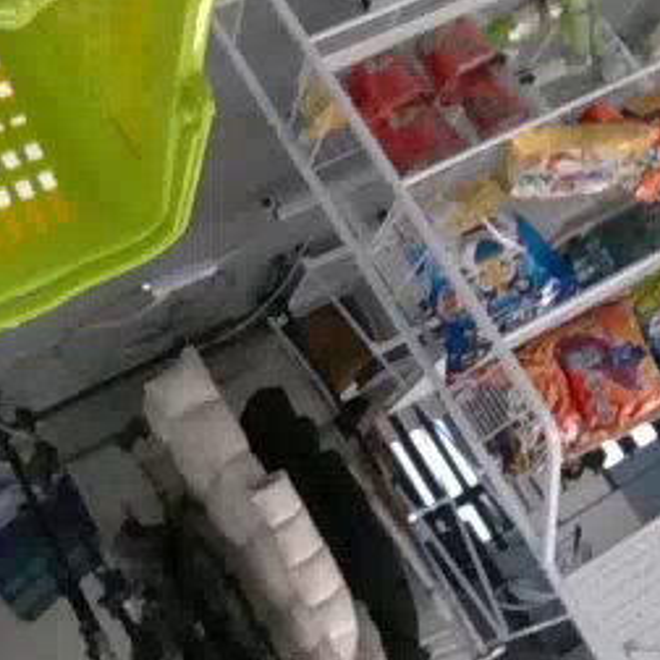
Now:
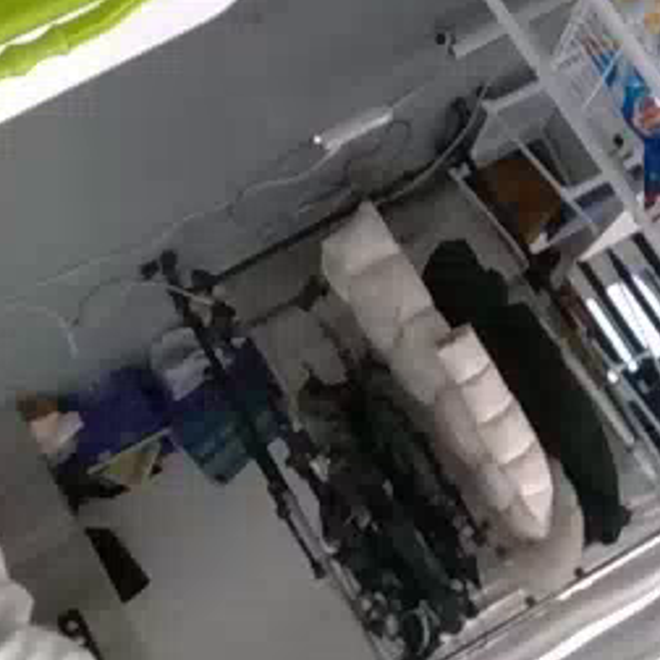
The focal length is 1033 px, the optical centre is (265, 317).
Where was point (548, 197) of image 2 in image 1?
[358, 349]
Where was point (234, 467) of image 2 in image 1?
[42, 604]
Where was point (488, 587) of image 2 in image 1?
out of view
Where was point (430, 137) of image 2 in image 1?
[252, 288]
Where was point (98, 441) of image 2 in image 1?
out of view
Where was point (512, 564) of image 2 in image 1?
out of view
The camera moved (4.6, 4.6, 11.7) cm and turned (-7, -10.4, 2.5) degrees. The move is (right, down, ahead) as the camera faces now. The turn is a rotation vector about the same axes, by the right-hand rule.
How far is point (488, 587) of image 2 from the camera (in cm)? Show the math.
Match in image 1: out of view, so can't triangulate
Estimated depth ≈ 353.6 cm
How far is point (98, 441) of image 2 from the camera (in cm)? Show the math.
Match in image 1: out of view, so can't triangulate
Estimated depth ≈ 412.7 cm
